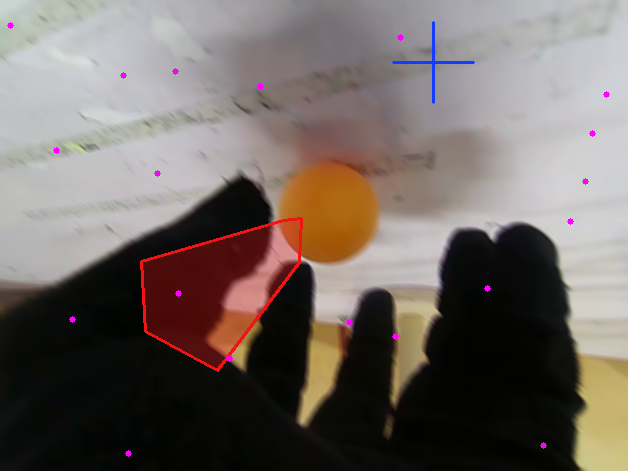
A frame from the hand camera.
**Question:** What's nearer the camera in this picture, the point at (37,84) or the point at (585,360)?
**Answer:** point at (37,84)

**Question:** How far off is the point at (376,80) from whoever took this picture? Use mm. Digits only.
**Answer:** 109

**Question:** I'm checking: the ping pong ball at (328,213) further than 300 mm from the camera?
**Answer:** no

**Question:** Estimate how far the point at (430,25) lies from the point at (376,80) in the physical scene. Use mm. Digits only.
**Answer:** 22

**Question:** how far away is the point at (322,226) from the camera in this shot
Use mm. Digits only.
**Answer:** 130

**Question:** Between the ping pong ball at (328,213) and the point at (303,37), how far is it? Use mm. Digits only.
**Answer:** 56

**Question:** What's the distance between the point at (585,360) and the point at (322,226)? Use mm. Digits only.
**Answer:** 511

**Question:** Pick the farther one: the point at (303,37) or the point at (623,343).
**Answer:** point at (623,343)

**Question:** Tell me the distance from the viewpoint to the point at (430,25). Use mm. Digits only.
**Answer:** 92

